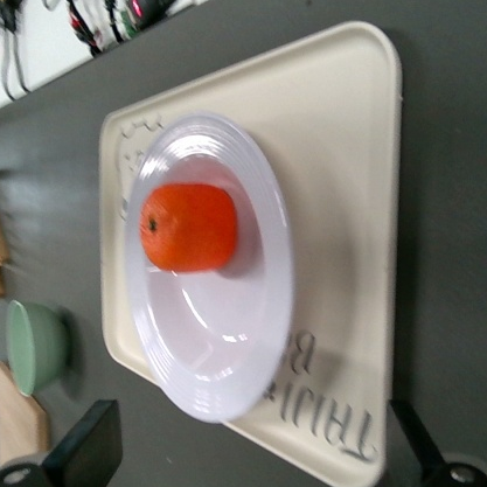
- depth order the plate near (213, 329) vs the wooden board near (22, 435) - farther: wooden board
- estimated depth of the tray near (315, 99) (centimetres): 28.0
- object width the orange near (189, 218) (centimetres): 6.8
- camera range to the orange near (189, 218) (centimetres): 30.6
